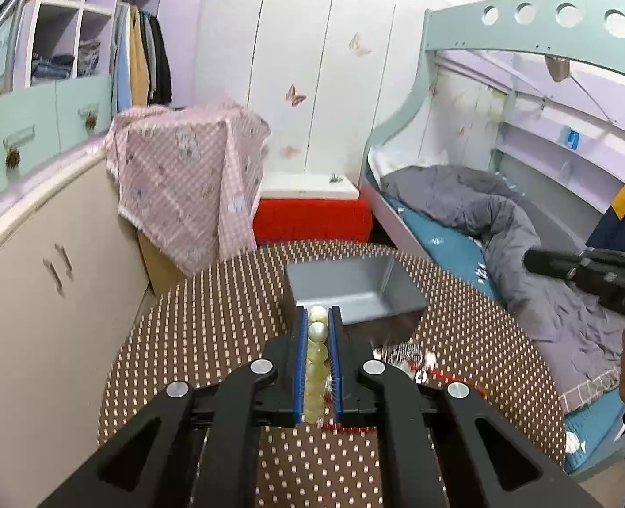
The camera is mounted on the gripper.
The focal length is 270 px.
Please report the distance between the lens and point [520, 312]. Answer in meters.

Around 0.629 m.

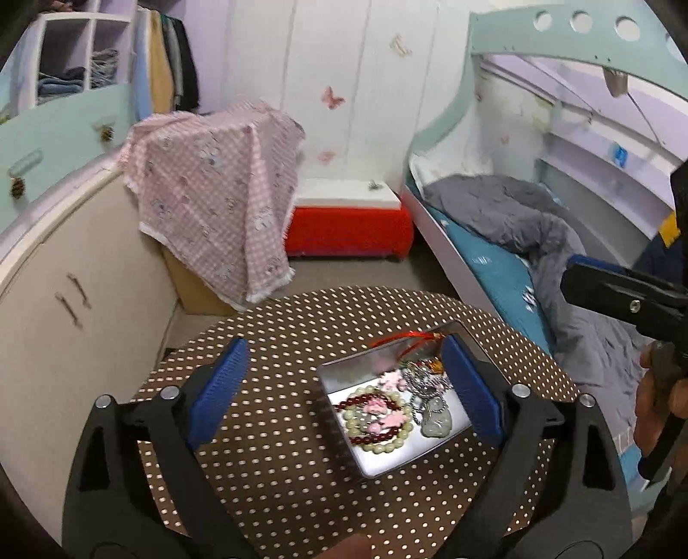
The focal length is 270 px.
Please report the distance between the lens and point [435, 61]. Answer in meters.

Around 1.132 m.

